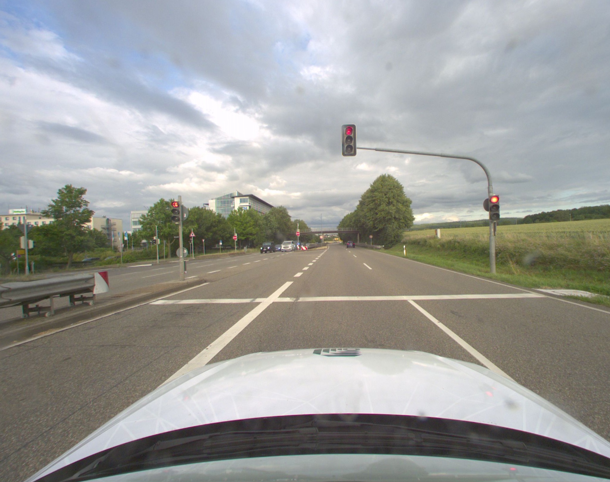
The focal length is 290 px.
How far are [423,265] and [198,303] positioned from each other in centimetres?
1327

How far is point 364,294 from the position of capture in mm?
7878

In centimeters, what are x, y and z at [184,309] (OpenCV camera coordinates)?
(-276, 158, 699)

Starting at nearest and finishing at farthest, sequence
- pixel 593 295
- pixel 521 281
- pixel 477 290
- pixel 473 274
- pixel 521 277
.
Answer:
1. pixel 593 295
2. pixel 477 290
3. pixel 521 281
4. pixel 521 277
5. pixel 473 274

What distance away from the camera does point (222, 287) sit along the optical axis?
1041 cm

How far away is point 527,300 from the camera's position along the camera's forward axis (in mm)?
6420

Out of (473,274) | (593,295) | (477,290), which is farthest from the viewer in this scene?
(473,274)

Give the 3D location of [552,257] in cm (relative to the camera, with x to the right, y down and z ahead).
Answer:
(1150, 77, 1219)

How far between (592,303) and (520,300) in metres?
1.44

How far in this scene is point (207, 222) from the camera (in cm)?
6114

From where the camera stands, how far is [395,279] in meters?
10.9

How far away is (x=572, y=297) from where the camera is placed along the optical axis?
655 cm

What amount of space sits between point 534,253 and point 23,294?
18.4m

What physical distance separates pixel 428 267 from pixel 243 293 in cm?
1041

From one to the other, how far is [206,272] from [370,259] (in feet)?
39.2

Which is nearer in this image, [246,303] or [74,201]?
[246,303]

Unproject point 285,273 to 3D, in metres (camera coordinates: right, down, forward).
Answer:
(-0.84, 1.56, 14.04)

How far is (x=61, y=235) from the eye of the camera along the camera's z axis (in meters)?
47.3

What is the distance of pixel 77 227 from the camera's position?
164ft

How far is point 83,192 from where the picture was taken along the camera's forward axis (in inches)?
1948

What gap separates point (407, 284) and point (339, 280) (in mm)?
2567

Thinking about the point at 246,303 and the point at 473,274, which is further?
the point at 473,274

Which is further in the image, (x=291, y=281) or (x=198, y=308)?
(x=291, y=281)
